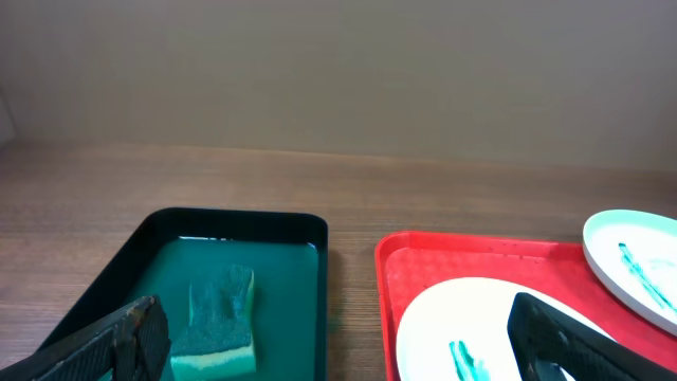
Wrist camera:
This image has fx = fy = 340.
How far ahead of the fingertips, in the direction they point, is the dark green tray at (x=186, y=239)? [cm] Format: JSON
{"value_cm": 24.4}
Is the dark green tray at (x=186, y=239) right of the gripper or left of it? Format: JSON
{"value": "left"}
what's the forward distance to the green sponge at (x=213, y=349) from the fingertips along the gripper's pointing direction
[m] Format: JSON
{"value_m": 0.094}
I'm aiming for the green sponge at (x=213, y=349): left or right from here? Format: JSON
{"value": "left"}
